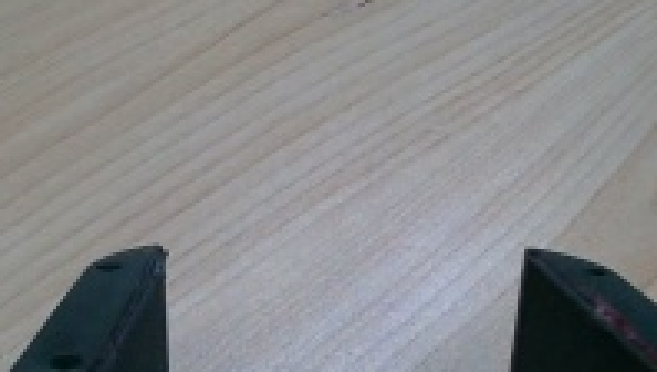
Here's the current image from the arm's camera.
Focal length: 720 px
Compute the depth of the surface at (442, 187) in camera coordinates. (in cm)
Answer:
17.1 centimeters.
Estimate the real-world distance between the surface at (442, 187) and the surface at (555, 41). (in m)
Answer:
0.073 meters.
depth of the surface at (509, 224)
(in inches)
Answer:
6.4 inches.
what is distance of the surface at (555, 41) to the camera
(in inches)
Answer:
8.6 inches.
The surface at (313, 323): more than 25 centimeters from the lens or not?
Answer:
No.
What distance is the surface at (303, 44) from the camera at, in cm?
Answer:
21.5 centimeters.
